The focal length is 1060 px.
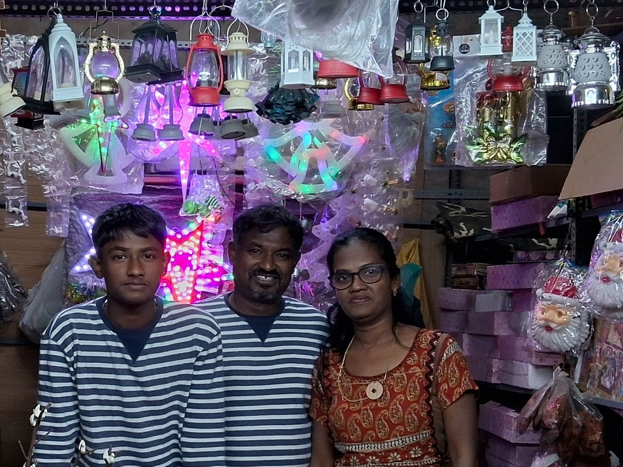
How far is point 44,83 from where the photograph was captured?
2.92m

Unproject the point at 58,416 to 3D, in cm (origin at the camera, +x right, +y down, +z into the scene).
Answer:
(-71, 52, 290)

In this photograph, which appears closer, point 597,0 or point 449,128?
point 597,0

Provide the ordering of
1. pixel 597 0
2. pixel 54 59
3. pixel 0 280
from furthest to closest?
pixel 0 280 → pixel 597 0 → pixel 54 59

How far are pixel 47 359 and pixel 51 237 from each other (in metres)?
2.96

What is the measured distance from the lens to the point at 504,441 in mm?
4543

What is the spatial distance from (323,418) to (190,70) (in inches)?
44.9

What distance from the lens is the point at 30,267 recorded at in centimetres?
582

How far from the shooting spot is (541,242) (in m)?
4.59

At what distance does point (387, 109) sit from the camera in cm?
468

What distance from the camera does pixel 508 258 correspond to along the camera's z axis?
5528mm

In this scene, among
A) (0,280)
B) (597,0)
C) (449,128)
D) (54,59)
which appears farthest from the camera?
(0,280)

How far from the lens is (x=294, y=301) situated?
131 inches

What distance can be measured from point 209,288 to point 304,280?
1.61 ft

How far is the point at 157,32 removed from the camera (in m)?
3.18

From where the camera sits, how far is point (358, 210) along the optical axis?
4.98 m

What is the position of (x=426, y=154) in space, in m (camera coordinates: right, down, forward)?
(0.57, -0.40, 5.58)

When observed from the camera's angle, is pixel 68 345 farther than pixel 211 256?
No

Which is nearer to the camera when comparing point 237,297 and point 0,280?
point 237,297

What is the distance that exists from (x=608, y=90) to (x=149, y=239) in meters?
1.50

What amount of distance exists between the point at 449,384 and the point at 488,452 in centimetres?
184

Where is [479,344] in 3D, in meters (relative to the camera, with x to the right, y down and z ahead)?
(0.74, 0.51, 5.00)

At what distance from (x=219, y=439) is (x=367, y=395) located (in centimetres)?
44
